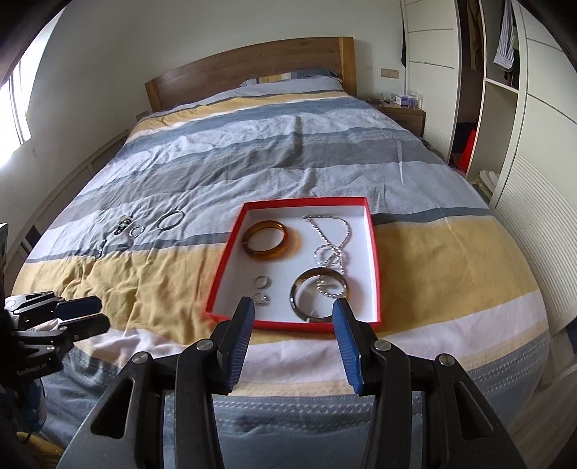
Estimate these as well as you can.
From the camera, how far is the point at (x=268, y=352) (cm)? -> about 22.5 cm
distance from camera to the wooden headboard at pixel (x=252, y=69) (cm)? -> about 136.4 cm
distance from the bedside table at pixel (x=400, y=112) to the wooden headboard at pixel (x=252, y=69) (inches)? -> about 48.0 in
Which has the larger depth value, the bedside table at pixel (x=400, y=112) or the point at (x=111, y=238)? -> the bedside table at pixel (x=400, y=112)
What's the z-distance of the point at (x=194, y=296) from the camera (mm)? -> about 297 mm
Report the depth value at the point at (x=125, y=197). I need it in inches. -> about 22.1 in
